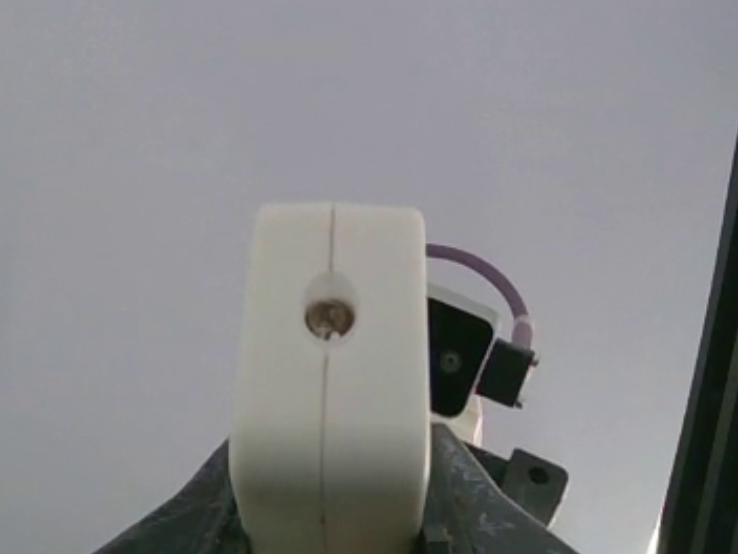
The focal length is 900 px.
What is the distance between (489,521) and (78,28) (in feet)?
2.470

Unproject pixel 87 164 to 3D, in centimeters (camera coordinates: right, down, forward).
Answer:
(-24.3, -9.6, 77.9)

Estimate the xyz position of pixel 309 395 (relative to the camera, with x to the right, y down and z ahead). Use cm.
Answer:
(-0.6, 1.2, 8.7)

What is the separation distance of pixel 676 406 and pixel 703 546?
165.4 centimetres

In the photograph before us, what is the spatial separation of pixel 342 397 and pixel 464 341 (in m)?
0.258

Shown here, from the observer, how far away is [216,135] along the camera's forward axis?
808 mm

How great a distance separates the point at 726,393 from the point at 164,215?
2.013 meters

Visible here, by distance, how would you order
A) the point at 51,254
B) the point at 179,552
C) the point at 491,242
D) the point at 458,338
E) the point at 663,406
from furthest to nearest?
the point at 663,406, the point at 491,242, the point at 51,254, the point at 458,338, the point at 179,552

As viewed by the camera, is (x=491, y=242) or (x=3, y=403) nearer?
(x=3, y=403)

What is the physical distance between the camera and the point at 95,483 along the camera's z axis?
81.7 cm

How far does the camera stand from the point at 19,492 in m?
0.798

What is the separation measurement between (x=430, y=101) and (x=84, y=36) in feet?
1.027

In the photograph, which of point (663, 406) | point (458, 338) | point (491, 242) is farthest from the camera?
point (663, 406)

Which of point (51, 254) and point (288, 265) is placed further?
point (51, 254)

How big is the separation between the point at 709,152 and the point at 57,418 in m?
0.697

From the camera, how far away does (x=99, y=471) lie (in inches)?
32.12

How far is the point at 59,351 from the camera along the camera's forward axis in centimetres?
79.3

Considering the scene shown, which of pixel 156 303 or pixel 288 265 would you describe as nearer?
pixel 288 265

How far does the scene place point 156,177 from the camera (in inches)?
31.40

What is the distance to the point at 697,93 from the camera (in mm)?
930

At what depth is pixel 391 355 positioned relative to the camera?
9.0 cm

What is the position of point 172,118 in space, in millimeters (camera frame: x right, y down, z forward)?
(-172, -138, 795)

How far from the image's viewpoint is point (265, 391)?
0.287ft
